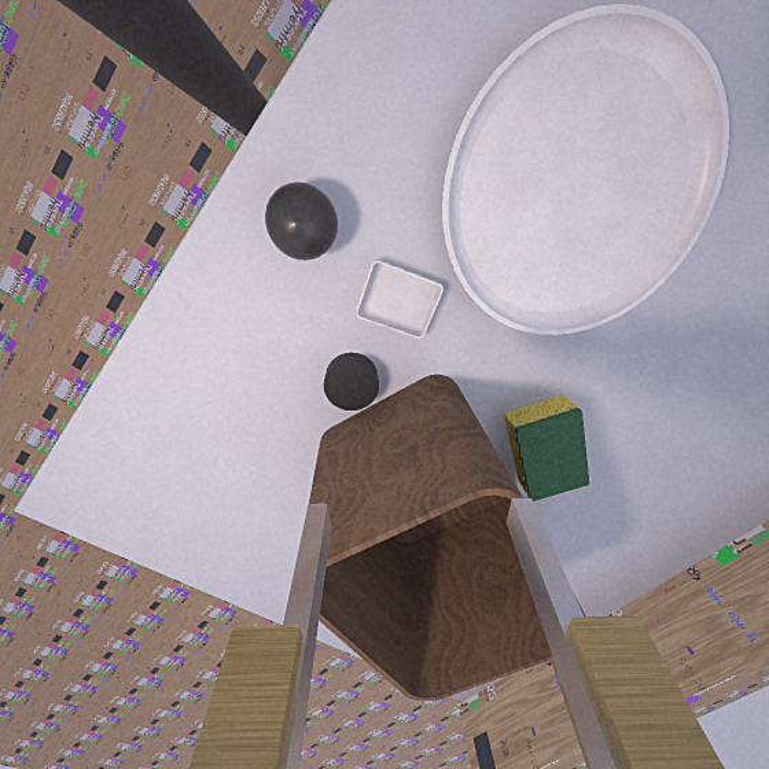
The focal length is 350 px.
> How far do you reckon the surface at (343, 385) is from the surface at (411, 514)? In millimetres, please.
157
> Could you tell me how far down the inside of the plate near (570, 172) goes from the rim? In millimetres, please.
15
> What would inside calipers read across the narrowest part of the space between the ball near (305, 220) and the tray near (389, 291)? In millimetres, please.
38
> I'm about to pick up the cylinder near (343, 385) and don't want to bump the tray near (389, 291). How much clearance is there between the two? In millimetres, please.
39
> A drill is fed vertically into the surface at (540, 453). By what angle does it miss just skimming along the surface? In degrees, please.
90
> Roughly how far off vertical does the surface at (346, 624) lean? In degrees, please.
0
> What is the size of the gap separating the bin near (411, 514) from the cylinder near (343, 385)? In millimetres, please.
13
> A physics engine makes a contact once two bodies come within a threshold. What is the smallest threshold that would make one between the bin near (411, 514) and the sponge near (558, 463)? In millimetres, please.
11
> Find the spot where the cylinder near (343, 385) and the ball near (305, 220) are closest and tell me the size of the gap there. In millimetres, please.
96
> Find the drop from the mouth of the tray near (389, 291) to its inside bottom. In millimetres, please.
14
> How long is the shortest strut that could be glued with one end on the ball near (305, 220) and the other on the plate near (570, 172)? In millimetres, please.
87
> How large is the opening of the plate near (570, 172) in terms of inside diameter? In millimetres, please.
227
